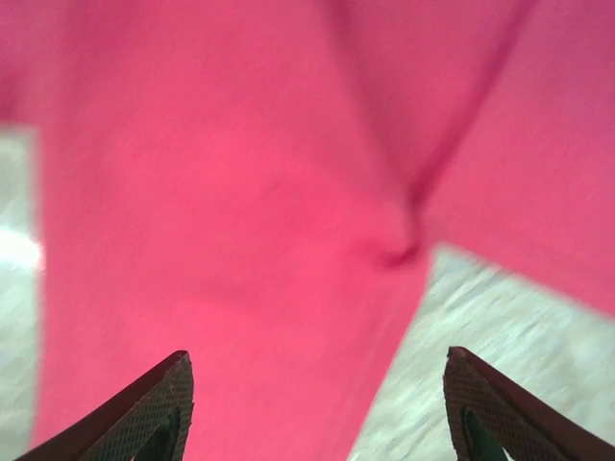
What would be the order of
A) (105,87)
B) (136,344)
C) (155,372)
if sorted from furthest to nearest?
(136,344)
(105,87)
(155,372)

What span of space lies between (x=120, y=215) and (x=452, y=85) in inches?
7.62

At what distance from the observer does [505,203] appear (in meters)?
0.226

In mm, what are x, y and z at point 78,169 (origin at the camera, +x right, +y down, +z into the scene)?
(-122, -33, 196)

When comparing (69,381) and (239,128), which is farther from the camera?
(69,381)

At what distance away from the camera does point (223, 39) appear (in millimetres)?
185

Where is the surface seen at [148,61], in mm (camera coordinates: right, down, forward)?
(-80, -84, 185)

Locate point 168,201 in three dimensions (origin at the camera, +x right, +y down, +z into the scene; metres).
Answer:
(-0.078, -0.017, 0.206)

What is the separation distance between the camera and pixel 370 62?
7.69 inches

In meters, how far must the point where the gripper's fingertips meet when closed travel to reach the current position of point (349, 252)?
0.134

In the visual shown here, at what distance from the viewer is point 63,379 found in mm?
231

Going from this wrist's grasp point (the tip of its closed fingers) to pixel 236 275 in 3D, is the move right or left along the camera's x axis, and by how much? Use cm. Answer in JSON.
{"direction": "left", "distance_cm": 4.6}

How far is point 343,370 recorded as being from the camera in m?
0.250

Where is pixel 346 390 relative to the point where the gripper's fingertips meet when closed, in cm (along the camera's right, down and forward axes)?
(2.2, 7.3, 16.0)

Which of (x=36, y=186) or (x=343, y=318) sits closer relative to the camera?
(x=36, y=186)

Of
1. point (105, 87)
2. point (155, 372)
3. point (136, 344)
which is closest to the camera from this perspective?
point (155, 372)

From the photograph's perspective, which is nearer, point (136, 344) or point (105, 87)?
point (105, 87)

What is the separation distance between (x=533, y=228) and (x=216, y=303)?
0.200 m

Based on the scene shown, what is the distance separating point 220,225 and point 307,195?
52mm

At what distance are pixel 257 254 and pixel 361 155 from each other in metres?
0.082

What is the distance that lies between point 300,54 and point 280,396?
0.209 meters

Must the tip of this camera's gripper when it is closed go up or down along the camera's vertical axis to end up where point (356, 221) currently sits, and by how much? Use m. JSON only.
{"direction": "up", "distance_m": 0.041}

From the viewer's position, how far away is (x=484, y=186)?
222mm

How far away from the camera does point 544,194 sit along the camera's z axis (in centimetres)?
22.7

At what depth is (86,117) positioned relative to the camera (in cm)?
18.9

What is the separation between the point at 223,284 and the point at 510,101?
19.4 centimetres

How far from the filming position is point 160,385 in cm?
7.5
